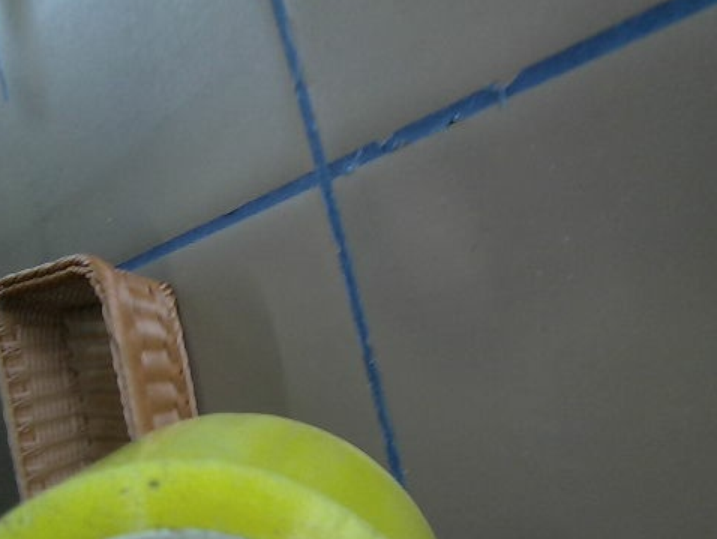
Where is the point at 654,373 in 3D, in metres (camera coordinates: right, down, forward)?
(0.128, 0.045, 0.295)

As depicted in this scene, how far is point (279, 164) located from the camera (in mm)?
443

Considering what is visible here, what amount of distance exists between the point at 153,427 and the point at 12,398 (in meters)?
0.22

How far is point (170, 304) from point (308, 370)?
150 millimetres

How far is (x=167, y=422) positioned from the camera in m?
0.51

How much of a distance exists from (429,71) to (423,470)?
21.7 centimetres

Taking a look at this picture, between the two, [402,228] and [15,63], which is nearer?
[402,228]

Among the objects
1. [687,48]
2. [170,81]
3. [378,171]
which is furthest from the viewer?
[170,81]

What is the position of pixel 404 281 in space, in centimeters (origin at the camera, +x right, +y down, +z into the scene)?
(2.5, 0.7, 38.4)

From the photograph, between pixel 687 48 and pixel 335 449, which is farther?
pixel 687 48

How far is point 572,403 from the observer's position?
32.2 cm

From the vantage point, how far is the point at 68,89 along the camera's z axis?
2.036 ft

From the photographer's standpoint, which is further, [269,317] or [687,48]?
[269,317]

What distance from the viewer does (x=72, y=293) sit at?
0.57 meters

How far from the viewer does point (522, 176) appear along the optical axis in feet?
1.08

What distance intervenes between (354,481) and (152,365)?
0.41 meters

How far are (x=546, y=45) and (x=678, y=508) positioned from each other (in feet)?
0.69

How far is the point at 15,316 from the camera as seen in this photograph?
0.64m

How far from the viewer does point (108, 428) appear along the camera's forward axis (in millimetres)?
626

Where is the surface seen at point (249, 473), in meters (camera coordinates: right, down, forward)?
(-0.017, 0.033, 0.110)

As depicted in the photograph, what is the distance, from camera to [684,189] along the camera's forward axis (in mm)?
280

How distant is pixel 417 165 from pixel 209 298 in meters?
0.21

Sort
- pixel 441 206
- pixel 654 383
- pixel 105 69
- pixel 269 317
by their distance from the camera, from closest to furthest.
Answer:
pixel 654 383 → pixel 441 206 → pixel 269 317 → pixel 105 69
